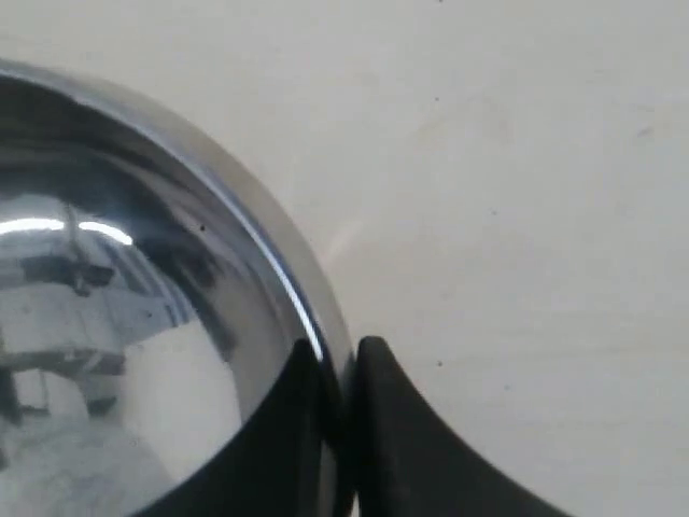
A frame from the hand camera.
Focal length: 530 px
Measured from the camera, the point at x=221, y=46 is 15 cm away.
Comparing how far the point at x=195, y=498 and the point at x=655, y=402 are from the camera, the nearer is the point at x=195, y=498.
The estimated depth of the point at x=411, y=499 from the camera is 6 cm.
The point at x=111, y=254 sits 14 cm from the camera.
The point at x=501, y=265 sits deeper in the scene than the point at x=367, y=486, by 8 cm.
